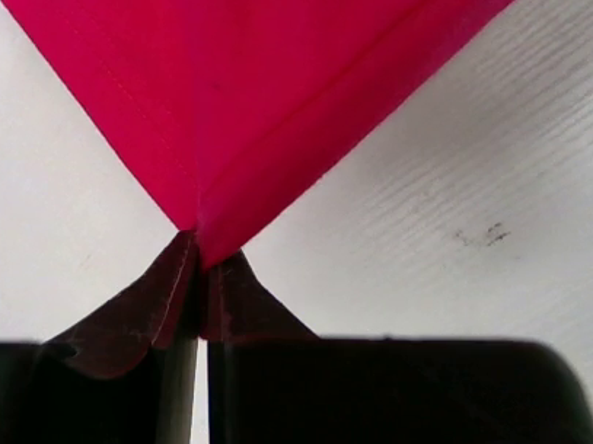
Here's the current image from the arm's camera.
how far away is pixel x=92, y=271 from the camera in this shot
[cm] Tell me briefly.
Pixel x=92, y=271 is at a depth of 27.0 centimetres.

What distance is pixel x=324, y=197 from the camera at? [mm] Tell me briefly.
The depth of pixel x=324, y=197 is 221 millimetres.

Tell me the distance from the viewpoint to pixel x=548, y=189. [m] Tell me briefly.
Pixel x=548, y=189 has a depth from the camera of 0.199 metres.

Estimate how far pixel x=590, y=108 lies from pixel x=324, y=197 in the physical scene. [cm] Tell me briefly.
Pixel x=590, y=108 lies at a distance from pixel x=324, y=197 of about 9.2 centimetres.

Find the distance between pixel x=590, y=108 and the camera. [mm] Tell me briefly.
From the lens, pixel x=590, y=108 is about 185 millimetres away.

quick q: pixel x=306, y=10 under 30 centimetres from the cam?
yep

